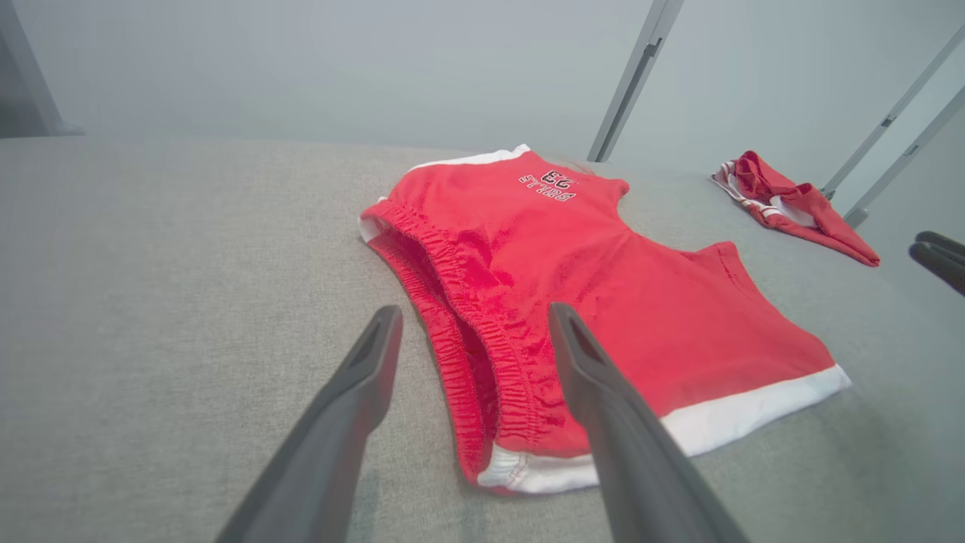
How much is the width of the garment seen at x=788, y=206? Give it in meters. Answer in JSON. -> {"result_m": 0.07}
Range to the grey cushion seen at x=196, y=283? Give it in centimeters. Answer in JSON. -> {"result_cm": 20}
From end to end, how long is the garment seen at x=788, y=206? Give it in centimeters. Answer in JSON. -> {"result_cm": 23}
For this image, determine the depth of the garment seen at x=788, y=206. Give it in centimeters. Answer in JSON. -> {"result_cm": 47}
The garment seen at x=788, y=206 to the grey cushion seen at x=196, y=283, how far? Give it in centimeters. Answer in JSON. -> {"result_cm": 63}
